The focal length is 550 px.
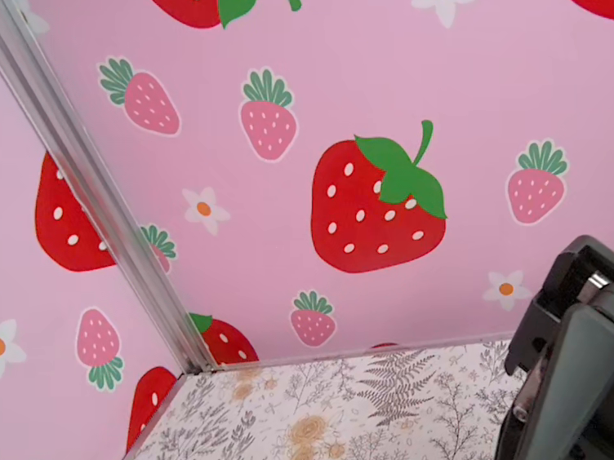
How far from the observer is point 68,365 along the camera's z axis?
2.375 ft

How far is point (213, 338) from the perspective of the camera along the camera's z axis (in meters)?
0.881

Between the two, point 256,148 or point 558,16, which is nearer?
point 558,16

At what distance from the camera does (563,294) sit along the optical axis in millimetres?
166

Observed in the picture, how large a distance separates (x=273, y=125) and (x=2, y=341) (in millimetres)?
356

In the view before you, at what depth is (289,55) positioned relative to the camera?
0.638 meters

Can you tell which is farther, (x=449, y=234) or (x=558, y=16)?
(x=449, y=234)

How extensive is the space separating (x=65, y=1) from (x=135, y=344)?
1.272 ft

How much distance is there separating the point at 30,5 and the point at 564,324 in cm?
72.3

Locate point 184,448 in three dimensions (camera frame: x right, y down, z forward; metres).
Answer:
(-0.141, 0.250, 0.696)

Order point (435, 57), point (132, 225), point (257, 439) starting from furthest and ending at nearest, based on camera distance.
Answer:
point (132, 225), point (257, 439), point (435, 57)

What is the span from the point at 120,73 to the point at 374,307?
15.35 inches

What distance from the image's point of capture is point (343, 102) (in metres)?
0.640

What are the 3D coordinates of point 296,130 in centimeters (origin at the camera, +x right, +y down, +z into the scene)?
(-0.4, -10.3, 67.6)

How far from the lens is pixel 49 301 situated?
725mm

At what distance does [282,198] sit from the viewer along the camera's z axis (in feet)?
2.376

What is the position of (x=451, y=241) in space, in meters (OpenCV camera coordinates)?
(0.181, 0.014, 0.667)

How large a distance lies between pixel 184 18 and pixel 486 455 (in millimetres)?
531

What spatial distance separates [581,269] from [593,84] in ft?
1.469

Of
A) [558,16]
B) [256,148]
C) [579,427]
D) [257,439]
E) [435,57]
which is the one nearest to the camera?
[579,427]

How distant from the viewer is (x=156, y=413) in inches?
31.83

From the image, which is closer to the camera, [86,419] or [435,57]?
[435,57]

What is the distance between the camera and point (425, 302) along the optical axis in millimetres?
720
